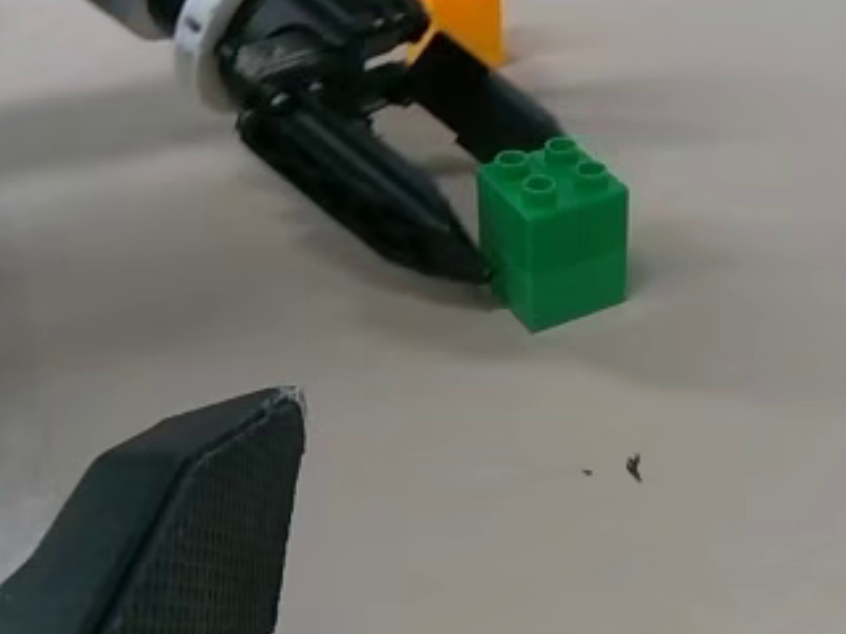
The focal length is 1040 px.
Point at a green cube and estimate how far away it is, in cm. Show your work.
Location: (551, 204)
Opposite edges: (536, 152), (579, 315)
Size in the image = √((579 - 536)² + (315 - 152)²) = 169 px
Physical size ≈ 4.6 cm
Distance = focal length × physical size / size in the image = 1040 × 4.6 / 169 = 28.3 cm
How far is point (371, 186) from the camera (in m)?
0.285
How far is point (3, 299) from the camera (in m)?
0.297
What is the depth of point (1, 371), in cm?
27.3
